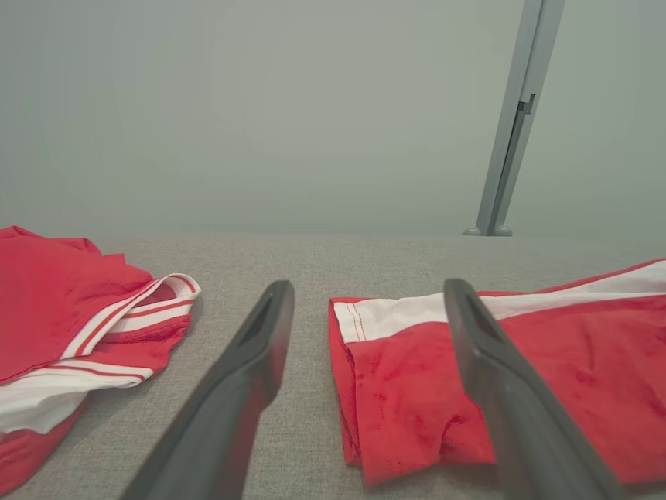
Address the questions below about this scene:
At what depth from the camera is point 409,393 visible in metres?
0.212

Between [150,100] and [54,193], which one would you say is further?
[54,193]

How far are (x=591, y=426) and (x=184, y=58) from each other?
0.706m

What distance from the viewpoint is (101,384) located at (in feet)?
0.785

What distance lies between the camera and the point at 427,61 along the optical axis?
0.624 metres

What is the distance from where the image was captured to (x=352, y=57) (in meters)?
0.626

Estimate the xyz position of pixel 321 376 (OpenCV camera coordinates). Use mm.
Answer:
(-8, 87, 261)

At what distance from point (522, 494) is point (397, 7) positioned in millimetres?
679

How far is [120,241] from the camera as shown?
1.557 feet

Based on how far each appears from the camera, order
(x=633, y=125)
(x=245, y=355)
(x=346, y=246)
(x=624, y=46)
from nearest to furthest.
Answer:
(x=245, y=355) < (x=346, y=246) < (x=624, y=46) < (x=633, y=125)

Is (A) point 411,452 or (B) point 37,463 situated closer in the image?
(A) point 411,452

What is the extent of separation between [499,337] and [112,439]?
0.241 metres

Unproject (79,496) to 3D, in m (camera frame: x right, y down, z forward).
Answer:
(-0.132, 0.128, 0.201)

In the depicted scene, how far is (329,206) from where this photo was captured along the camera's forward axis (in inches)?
29.75

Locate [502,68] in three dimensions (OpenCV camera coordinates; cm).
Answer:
(28.8, -31.0, 62.4)

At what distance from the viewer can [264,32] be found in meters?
0.613

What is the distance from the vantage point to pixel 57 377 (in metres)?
0.243

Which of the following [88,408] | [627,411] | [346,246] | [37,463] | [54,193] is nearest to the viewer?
[627,411]

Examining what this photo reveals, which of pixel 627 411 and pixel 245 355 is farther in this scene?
pixel 627 411

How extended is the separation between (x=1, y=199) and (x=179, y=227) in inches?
12.79

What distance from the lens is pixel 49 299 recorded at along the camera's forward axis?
0.277m

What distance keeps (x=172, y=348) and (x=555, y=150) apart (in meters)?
0.736

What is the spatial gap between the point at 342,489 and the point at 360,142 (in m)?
0.594
